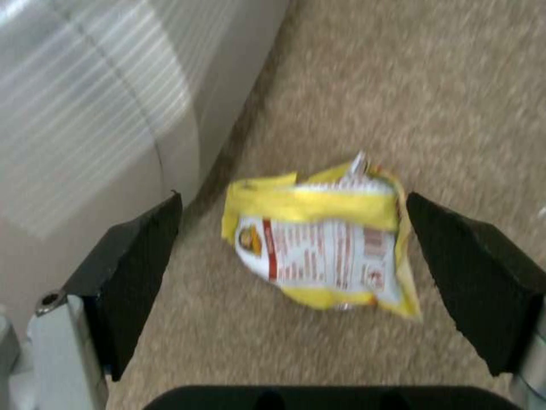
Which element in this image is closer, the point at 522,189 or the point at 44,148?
the point at 44,148

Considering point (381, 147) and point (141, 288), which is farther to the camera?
point (381, 147)

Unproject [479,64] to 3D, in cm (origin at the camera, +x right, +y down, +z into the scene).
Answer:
(13.9, -7.1, 18.5)

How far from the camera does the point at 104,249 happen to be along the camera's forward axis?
85mm

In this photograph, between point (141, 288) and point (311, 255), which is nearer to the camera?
point (141, 288)

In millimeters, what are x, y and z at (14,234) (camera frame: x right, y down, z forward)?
(-106, 9, 112)

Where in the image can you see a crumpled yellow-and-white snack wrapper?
(325, 240)

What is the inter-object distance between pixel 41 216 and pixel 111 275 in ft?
0.215

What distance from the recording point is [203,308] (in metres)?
0.184

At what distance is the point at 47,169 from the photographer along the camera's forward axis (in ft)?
0.354

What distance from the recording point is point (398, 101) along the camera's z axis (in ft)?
0.633

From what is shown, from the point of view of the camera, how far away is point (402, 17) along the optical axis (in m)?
0.208

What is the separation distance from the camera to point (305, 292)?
0.512 feet

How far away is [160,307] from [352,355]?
0.130m

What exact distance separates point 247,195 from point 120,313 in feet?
0.315

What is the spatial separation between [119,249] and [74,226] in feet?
0.191

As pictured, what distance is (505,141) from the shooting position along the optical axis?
164 mm

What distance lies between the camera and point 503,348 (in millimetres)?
76
